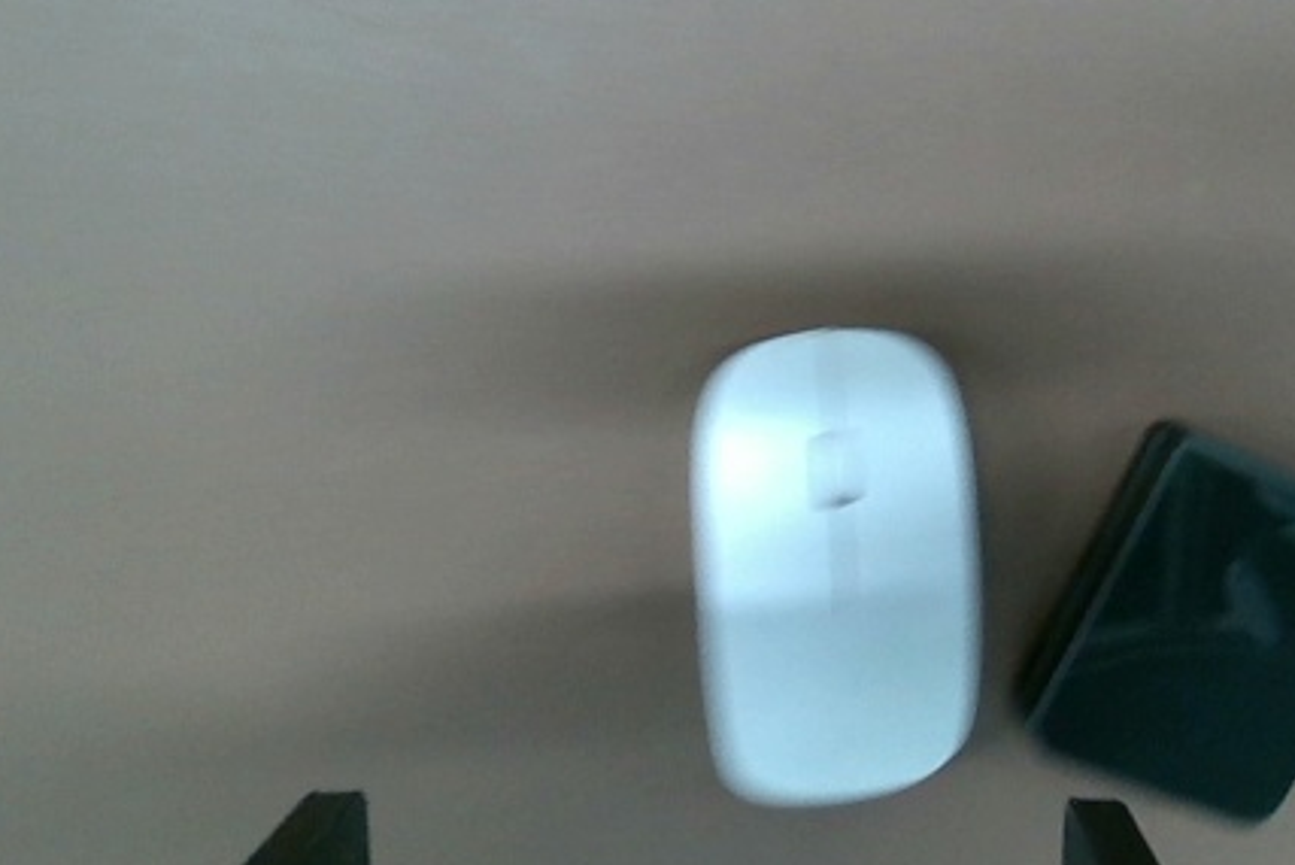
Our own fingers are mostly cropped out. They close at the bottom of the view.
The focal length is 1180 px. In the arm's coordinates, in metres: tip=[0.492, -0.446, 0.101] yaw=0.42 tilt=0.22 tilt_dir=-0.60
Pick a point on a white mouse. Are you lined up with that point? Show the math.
White mouse: at (832, 441)
Going straight down, the gripper lands at: (689, 515)
Offset right in the image ≈ 0.031 m
Offset up in the image ≈ 0.021 m
Image right, in the arm's axes = (cos(yaw), sin(yaw)) = (cos(0.42), sin(0.42)) = (0.913, 0.408)
Image up, in the arm's axes = (-sin(yaw), cos(yaw)) = (-0.408, 0.913)
Move = offset right * image right + offset up * image up = 0.031 * (0.913, 0.408) + 0.021 * (-0.408, 0.913) = (0.020, 0.032) m
Goal = tip + move = (0.492, -0.446) + (0.020, 0.032) = (0.512, -0.414) m
Distance to move = sqrt(0.020^2 + 0.032^2) = 0.038 m
Lined up (within 0.02 m)? 0.038 >= 0.02, so no
